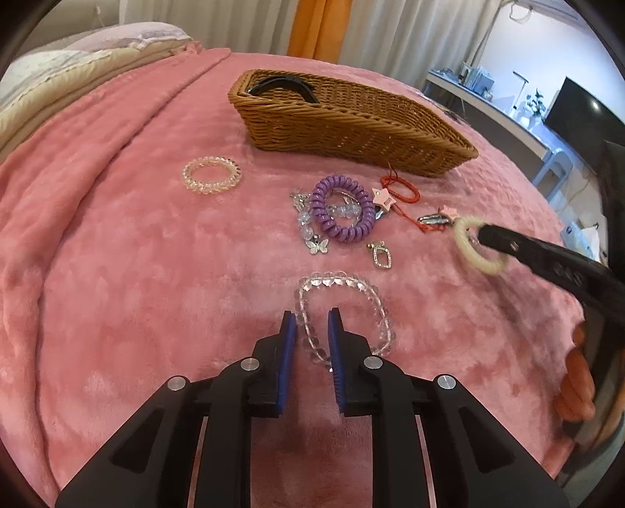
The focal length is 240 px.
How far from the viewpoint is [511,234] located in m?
0.14

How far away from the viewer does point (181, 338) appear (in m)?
0.10

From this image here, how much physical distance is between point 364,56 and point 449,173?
1929 millimetres

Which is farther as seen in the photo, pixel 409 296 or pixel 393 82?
pixel 393 82

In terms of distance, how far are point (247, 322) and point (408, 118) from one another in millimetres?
389

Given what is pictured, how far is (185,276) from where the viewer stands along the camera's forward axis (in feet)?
0.39

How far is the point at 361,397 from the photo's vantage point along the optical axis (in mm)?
65

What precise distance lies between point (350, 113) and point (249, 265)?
0.499 ft

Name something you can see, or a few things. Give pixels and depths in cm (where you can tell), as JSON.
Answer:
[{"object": "blanket", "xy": [116, 273], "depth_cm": 10.6}, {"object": "cream spiral hair tie", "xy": [474, 254]}, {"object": "clear spiral tie", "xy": [211, 176]}, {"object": "wicker basket", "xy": [351, 117], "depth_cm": 17.4}, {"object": "monitor", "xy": [586, 113]}, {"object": "red cord bracelet", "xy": [402, 190]}]

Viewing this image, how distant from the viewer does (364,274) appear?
0.483 ft

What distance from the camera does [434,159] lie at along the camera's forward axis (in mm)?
229

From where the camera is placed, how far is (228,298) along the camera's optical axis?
0.12 metres

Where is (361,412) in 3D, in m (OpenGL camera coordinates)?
(0.016, -0.049, -0.065)

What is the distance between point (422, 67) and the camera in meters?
1.48

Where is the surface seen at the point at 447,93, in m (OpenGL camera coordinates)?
(1.308, 1.598, -1.642)

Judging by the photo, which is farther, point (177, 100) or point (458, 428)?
point (177, 100)

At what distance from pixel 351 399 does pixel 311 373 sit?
42 mm

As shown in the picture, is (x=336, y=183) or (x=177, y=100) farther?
(x=177, y=100)
